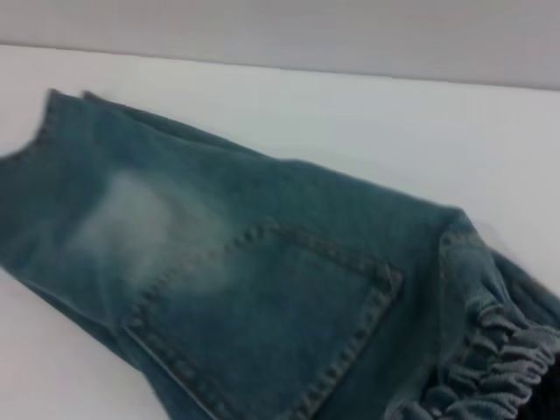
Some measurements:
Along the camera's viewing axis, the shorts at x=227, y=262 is 35 centimetres out.
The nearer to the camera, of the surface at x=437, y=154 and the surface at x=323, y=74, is the surface at x=437, y=154.
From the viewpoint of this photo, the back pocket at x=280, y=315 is 32 centimetres away.
